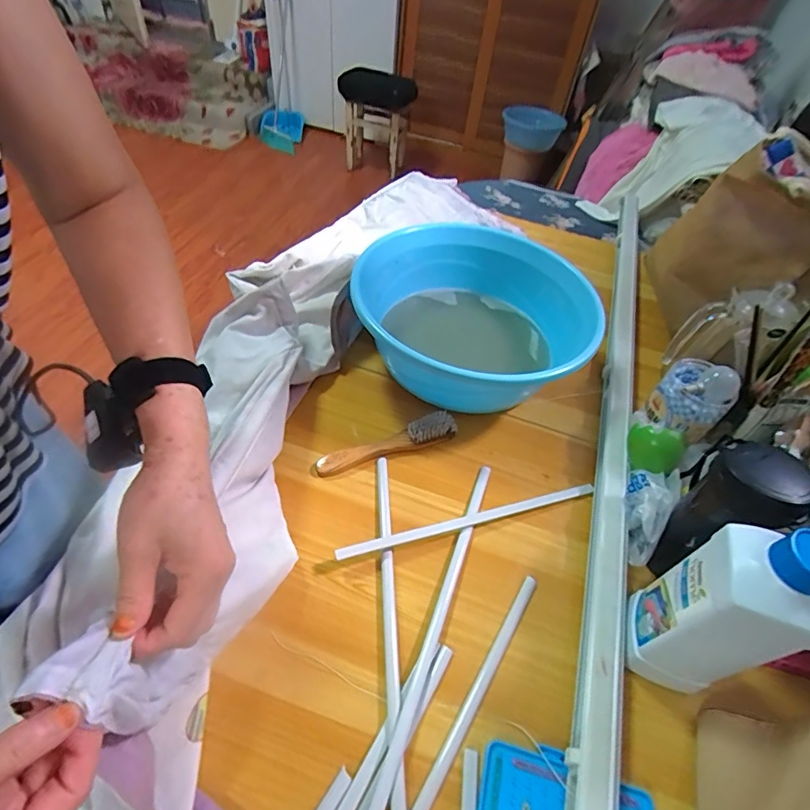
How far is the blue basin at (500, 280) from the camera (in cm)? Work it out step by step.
Opposite edges: (357, 314), (605, 315)
Physical span across the line of sight ~ 38.1 cm
Span in pixels = sqrt((605 - 357)**2 + (315 - 314)**2) = 248 px
Focal length ~ 490 px
Depth = focal length * physical span / span in pixels = 490 * 38.1 / 248 = 75.3 cm
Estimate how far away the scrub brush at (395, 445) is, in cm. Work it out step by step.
Opposite edges: (312, 469), (455, 421)
Physical span across the line of sight ~ 20.0 cm
Span in pixels = sqrt((455 - 312)**2 + (469 - 421)**2) = 151 px
Depth = focal length * physical span / span in pixels = 490 * 20.0 / 151 = 64.9 cm
